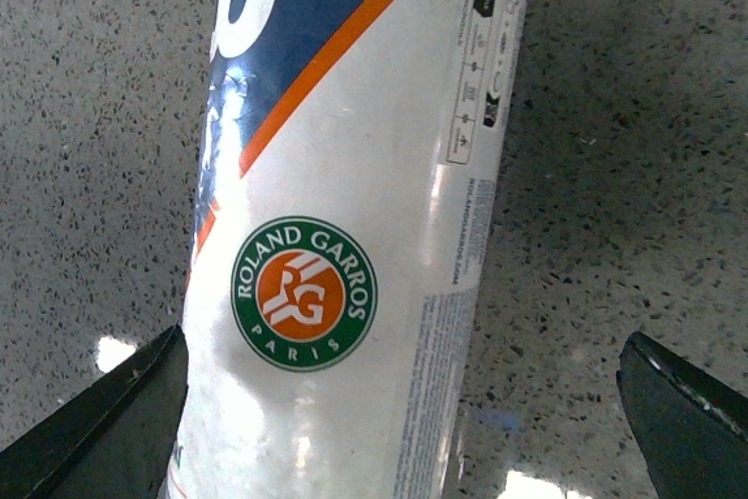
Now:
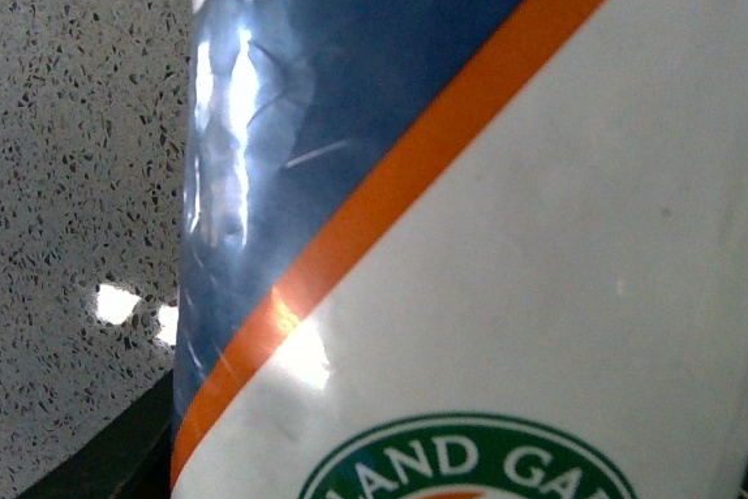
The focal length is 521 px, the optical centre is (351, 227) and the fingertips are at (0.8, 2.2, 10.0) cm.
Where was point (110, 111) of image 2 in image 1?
[159, 139]
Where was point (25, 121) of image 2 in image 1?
[95, 149]
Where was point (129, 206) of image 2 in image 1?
[171, 206]
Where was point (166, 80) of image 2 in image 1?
[200, 115]
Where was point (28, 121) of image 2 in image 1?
[97, 149]
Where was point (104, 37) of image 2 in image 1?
[157, 88]
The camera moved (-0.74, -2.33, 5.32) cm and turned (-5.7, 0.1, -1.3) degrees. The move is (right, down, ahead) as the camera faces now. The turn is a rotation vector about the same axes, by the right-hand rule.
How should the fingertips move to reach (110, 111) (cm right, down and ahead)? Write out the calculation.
Match in image 1: (159, 139)
Lens distortion: small
Without the rotation = (159, 139) rotated by (5.7, -0.1, 1.3) degrees = (156, 80)
Shift in x = 156 - 110 = 46 px
Pixels from centre = 156 - 351 = -195 px
Depth = (focal length * move right - pixels from centre * move ahead) / shift = (521 * (-0.74) - (-195) * 5.32) / 46 = (-385.54 - (-1037.4)) / 46 = 651.86 / 46 = 14.2 cm
Right of the camera = (x - centre x) * depth / focal length = (110 - 351) * 14.2 / 521 = -6.6 cm
Down from the camera = (y - centre y) * depth / focal length = (111 - 227) * 14.2 / 521 = -3.2 cm
Offset = (right, down, depth) - fingertips = (-6.6, -3.2, 14.2) - (0.8, 2.2, 10.0) = (-7.4, -5.4, 4.2) cm
If I closed now, would that point be between the fingertips? no
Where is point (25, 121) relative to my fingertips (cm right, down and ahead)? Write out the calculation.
Match in image 1: (95, 149)
Lens distortion: small
Without the rotation = (95, 149) rotated by (5.7, -0.1, 1.3) degrees = (91, 89)
Shift in x = 91 - 25 = 66 px
Pixels from centre = 91 - 351 = -260 px
Depth = (focal length * move right - pixels from centre * move ahead) / shift = (521 * (-0.74) - (-260) * 5.32) / 66 = (-385.54 - (-1383.2)) / 66 = 997.66 / 66 = 15.1 cm
Right of the camera ~ -9.6 cm
Down from the camera ~ -3.1 cm
Offset = (right, down, depth) - fingertips = (-9.6, -3.1, 15.1) - (0.8, 2.2, 10.0) = (-10.4, -5.3, 5.1) cm
If I closed now, would that point be between the fingertips? no
